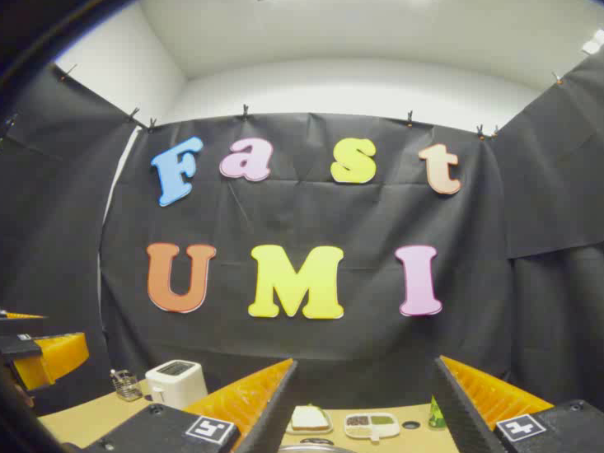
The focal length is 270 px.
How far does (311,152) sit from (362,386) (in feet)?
3.825

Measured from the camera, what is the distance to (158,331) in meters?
0.858

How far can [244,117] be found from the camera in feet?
4.022

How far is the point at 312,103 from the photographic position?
62.34 inches

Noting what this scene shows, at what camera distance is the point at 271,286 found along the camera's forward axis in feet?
3.278

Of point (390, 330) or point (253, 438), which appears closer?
point (253, 438)

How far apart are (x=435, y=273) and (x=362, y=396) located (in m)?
0.637

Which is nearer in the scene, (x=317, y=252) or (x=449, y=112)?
(x=317, y=252)

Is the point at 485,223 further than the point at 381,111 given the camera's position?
No

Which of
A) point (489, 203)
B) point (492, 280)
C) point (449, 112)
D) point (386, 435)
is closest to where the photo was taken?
point (386, 435)

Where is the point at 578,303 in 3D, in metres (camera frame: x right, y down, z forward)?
(0.881, 0.253, 0.466)

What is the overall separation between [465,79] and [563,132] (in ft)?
4.096

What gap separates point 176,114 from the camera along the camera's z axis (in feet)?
4.784

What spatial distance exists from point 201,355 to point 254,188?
0.797m

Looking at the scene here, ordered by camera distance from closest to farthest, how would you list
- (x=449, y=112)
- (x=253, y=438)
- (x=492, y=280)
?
(x=253, y=438)
(x=492, y=280)
(x=449, y=112)

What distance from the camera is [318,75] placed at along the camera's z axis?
5.608 feet

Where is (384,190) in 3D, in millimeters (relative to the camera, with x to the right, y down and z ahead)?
(353, -185, 1117)

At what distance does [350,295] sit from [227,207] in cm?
64.3

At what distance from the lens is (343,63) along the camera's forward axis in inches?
70.26

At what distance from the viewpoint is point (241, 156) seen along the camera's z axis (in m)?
1.163

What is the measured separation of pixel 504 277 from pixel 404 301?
47.5 centimetres

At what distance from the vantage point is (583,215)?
516mm

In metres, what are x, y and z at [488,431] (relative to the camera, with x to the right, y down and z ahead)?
(0.056, 0.075, 0.044)
